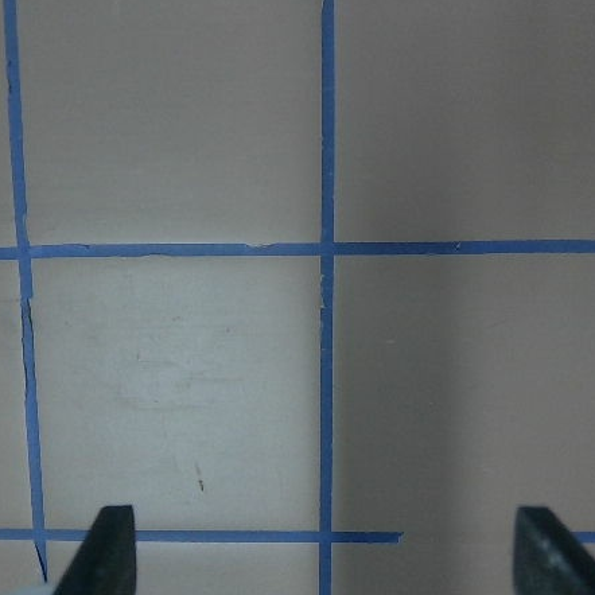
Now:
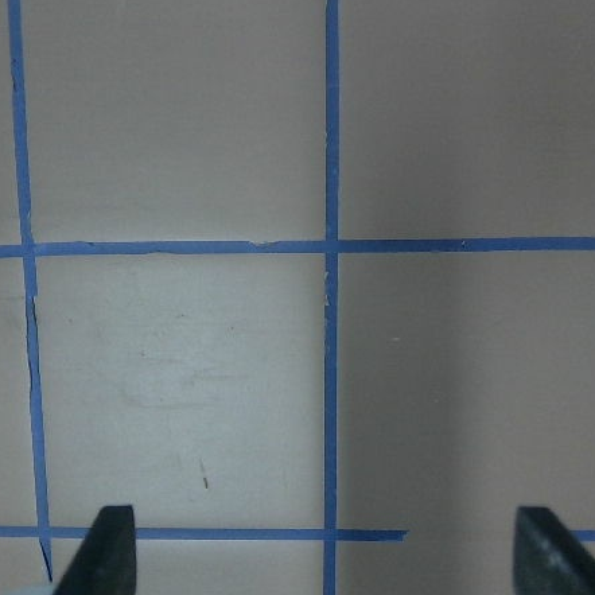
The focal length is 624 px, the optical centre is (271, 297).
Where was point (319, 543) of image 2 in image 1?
[314, 545]
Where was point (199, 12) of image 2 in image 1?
[195, 15]
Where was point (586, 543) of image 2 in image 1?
[584, 543]
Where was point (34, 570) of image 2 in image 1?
[29, 572]
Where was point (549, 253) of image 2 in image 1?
[544, 256]
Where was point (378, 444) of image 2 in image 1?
[374, 447]
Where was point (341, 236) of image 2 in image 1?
[336, 238]
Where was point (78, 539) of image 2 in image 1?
[74, 541]
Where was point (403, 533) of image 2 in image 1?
[398, 535]
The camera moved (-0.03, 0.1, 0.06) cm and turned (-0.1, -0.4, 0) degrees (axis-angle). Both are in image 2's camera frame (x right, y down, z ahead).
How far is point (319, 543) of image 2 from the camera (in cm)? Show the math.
Match in image 1: (314, 545)
Lens distortion: small
Corrected for the turn = (314, 545) rotated by (0.1, 0.4, 0) degrees = (318, 544)
Shift in x = 318 - 319 = -1 px, too small to triangulate
Depth by eye ≈ 51.8 cm
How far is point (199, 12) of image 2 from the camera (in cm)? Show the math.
Match in image 1: (195, 15)
Lens distortion: small
Corrected for the turn = (195, 15) rotated by (0.1, 0.4, 0) degrees = (199, 14)
Shift in y = 14 - 12 = 2 px, too small to triangulate
Depth by eye ≈ 46.9 cm
